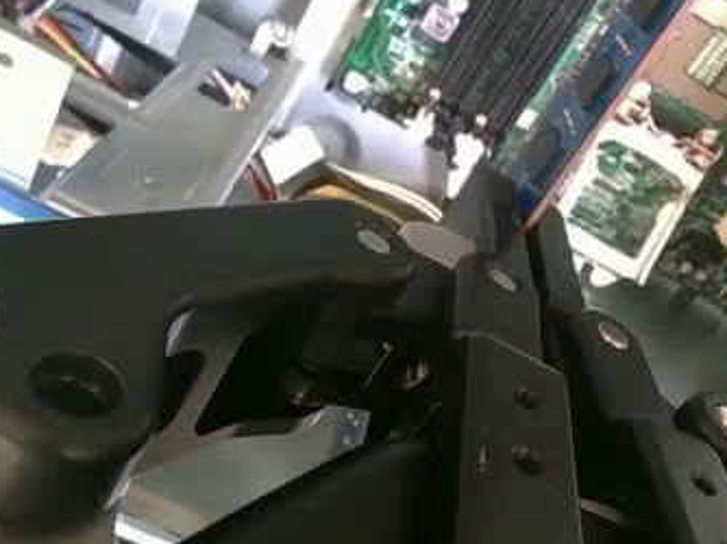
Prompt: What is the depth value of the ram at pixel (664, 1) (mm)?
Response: Maybe 135 millimeters.

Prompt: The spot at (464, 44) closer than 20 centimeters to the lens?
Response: nope

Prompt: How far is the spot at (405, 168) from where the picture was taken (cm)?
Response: About 36.0 centimeters from the camera.

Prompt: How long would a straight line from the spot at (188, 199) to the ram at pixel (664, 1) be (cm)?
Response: ~13.9 centimeters

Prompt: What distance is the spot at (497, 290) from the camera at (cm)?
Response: About 11.4 centimeters from the camera.

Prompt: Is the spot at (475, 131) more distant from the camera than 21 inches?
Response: nope

